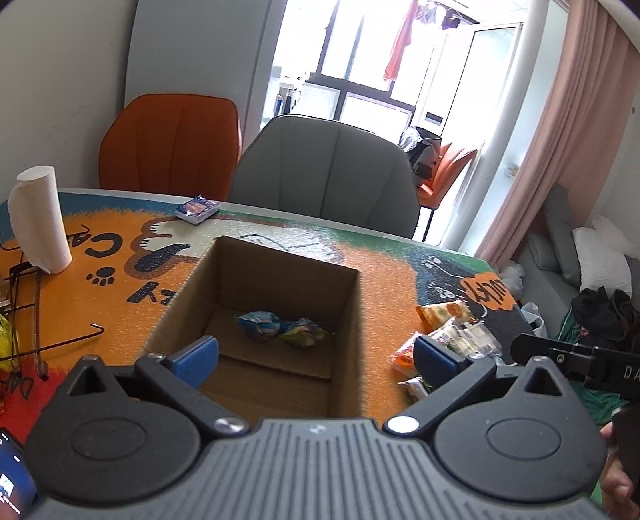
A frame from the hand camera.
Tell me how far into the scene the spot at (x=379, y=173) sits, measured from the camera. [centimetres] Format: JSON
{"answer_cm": 72.9}
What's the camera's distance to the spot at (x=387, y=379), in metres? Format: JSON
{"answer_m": 0.326}
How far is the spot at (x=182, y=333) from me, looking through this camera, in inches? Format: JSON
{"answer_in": 9.4}
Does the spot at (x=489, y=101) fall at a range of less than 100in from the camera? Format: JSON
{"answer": true}
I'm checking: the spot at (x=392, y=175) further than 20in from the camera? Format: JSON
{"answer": true}
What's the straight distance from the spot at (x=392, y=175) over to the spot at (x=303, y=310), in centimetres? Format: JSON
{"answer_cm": 52.8}
